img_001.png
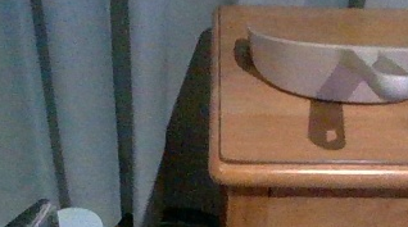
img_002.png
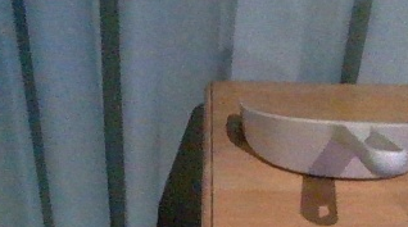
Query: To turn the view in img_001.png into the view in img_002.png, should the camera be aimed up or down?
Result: Up.
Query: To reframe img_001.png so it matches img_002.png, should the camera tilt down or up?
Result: Up.
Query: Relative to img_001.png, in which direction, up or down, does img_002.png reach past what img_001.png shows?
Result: Up.
